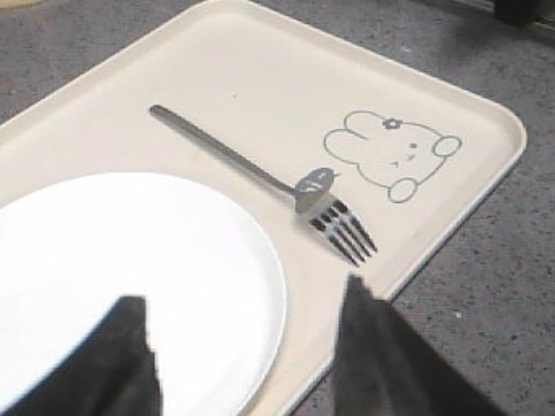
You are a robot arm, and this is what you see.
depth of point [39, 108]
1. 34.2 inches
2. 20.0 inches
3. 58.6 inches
2

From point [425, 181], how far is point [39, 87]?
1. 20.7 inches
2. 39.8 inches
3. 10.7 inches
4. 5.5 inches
3

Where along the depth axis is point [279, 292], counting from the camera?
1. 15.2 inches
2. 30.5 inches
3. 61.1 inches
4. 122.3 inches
1

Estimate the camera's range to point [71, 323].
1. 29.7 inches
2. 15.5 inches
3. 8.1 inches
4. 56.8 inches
2

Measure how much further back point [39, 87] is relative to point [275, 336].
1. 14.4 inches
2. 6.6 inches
2

